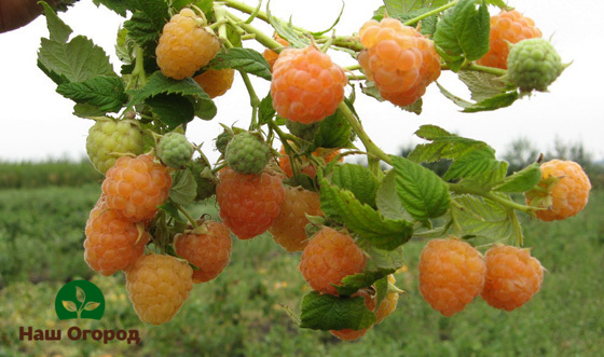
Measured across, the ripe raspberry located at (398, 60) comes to 0.021 m.
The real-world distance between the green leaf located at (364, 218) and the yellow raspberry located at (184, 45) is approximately 0.082 m.
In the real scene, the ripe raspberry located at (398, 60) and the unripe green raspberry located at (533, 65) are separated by 0.038 m, point to point.
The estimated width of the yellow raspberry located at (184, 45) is 0.019 m.
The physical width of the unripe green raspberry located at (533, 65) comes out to 0.015 m.
